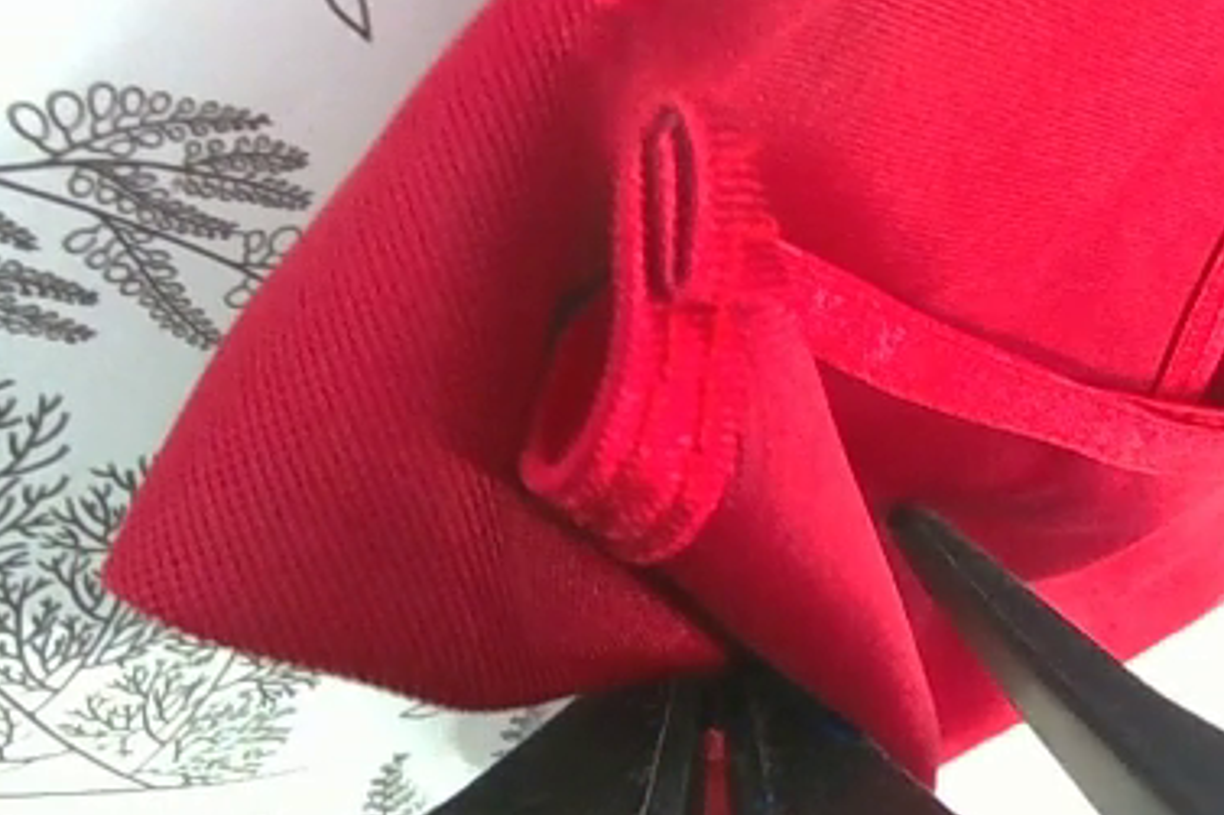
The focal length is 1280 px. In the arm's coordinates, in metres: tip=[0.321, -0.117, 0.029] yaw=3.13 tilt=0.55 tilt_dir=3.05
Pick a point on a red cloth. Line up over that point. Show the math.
Red cloth: at (1150, 125)
Going straight down, the gripper lands at: (669, 554)
Error right in the image ~ 0.059 m
Error up in the image ~ 0.044 m
Image right, in the arm's axes = (cos(yaw), sin(yaw)) = (cos(3.13), sin(3.13)) = (-1.000, 0.012)
Image up, in the arm's axes = (-sin(yaw), cos(yaw)) = (-0.012, -1.000)
Move = error right * image right + error up * image up = 0.059 * (-1.000, 0.012) + 0.044 * (-0.012, -1.000) = (-0.060, -0.043) m
New position = tip + move = (0.321, -0.117) + (-0.060, -0.043) = (0.261, -0.160) m
Length of the move = sqrt((-0.060)**2 + (-0.043)**2) = 0.074 m
Lined up already (within 0.02 m)? 0.074 >= 0.02, so no
